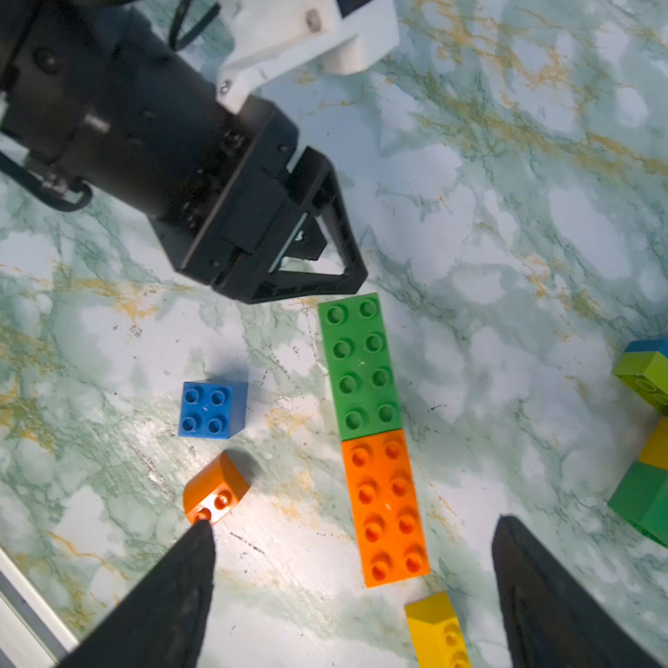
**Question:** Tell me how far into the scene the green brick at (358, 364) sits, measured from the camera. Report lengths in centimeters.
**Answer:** approx. 18.5 cm

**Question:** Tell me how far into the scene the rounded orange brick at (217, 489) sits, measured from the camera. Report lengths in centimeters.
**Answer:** approx. 24.0 cm

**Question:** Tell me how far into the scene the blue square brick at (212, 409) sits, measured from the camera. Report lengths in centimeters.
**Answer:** approx. 23.8 cm

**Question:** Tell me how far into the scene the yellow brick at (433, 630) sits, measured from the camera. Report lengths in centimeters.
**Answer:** approx. 23.6 cm

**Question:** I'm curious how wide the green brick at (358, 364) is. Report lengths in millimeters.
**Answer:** approx. 32 mm

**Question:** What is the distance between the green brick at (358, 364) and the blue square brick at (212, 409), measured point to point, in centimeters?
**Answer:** approx. 11.0 cm

